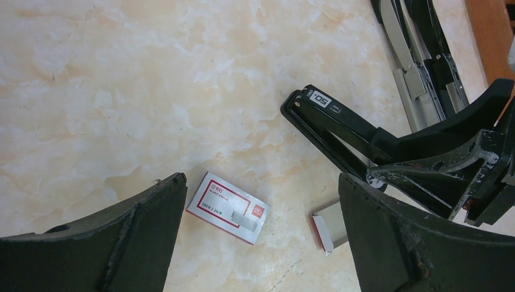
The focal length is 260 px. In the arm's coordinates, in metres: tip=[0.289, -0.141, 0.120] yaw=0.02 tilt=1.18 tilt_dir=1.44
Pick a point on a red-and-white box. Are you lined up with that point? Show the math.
Red-and-white box: pixel (222, 205)
Going straight down, the gripper lands at: (225, 195)
Gap right in the picture ≈ -0.002 m
Gap up in the picture ≈ -0.008 m
Picture right, in the arm's axes = (cos(yaw), sin(yaw)) = (cos(0.02), sin(0.02)) = (1.000, 0.020)
Picture up, in the arm's axes = (-sin(yaw), cos(yaw)) = (-0.020, 1.000)
Move = gap right × picture right + gap up × picture up = -0.002 × (1.000, 0.020) + (-0.008) × (-0.020, 1.000) = (-0.002, -0.008) m
Goal = tip + move = (0.289, -0.141) + (-0.002, -0.008) = (0.287, -0.149) m
Length of the move = √((-0.002)² + (-0.008)²) = 0.008 m
Lined up (within 0.02 m)? 0.008 < 0.02, so yes
